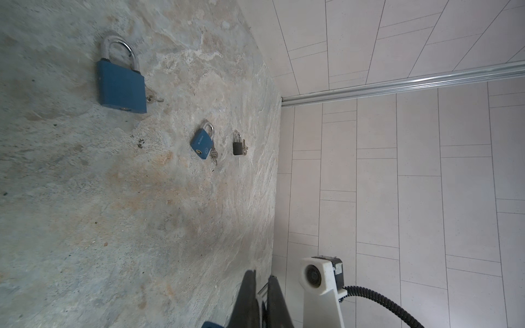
<question>What is the real-world size of the padlock near (121, 82) at its longest? Give it in m.</question>
<answer>I'd guess 0.079 m.</answer>
